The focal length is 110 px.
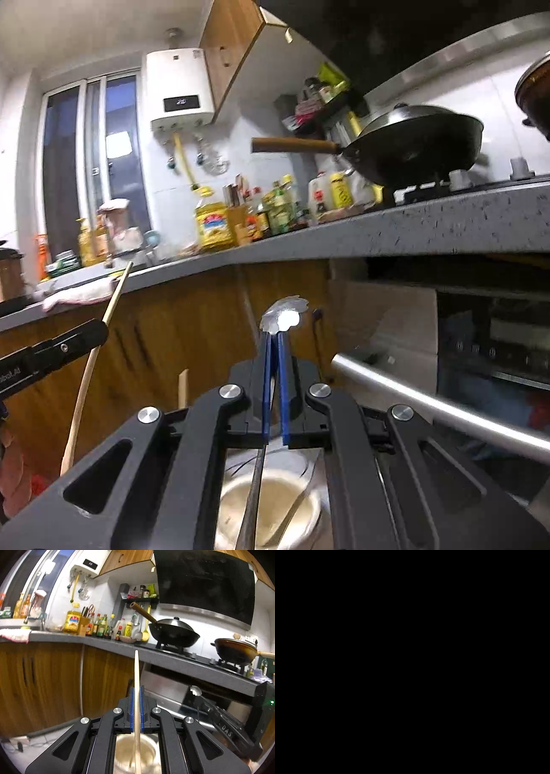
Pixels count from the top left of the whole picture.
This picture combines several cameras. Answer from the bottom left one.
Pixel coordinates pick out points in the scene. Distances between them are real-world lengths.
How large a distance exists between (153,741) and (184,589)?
0.966 m

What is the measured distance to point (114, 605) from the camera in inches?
43.84

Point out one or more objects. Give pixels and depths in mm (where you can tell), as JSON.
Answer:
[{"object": "wooden chopstick", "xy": [136, 670], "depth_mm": 147}, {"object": "brown pan", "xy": [237, 650]}, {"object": "grey kitchen counter", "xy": [106, 644], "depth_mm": 502}, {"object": "black wok", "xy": [173, 632], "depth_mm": 538}, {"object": "cream ceramic pot", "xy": [124, 755]}]

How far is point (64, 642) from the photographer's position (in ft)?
1.742

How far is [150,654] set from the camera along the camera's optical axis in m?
0.384

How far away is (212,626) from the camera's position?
2.298 feet

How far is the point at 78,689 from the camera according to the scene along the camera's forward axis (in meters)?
0.710

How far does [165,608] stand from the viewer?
88.9 centimetres

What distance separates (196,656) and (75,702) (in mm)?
885

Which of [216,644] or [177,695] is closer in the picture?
[177,695]

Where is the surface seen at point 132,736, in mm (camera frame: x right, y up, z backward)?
(-10, -133, -162)

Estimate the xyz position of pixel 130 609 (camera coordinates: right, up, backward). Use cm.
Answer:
(-8.4, 62.7, -110.8)

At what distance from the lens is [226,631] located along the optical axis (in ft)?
2.086

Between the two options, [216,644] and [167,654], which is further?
[216,644]

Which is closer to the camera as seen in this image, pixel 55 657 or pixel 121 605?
pixel 55 657

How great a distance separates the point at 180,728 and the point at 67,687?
0.781 metres

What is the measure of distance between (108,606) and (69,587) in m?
0.550

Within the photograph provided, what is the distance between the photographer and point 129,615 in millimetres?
1112
